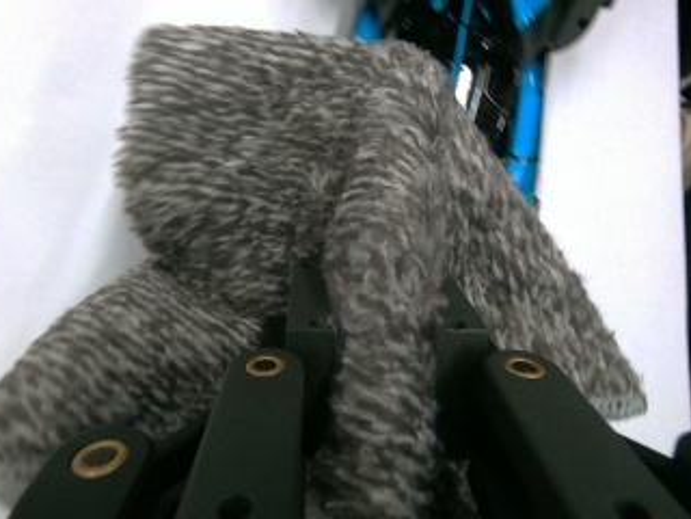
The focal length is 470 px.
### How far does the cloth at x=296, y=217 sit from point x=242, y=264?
1.5cm

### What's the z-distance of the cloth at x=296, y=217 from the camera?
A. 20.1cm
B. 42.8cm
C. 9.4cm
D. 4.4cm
C.

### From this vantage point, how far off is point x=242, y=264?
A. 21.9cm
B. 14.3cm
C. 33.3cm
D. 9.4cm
D.

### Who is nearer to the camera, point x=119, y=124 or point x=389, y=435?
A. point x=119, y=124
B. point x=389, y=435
B.

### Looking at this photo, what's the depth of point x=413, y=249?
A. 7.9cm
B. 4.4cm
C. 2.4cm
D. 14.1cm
A.

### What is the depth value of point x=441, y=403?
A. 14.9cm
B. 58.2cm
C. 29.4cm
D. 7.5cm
D.

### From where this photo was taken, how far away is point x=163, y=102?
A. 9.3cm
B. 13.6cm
A.

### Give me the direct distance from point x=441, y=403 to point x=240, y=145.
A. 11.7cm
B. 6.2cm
B.

